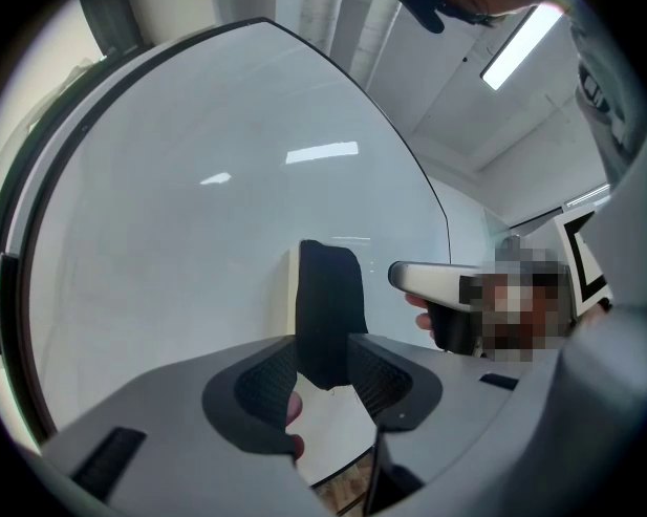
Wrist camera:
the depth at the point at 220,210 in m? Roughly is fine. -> 0.11
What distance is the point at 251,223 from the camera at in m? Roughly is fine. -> 0.13
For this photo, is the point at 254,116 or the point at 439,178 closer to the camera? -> point at 254,116
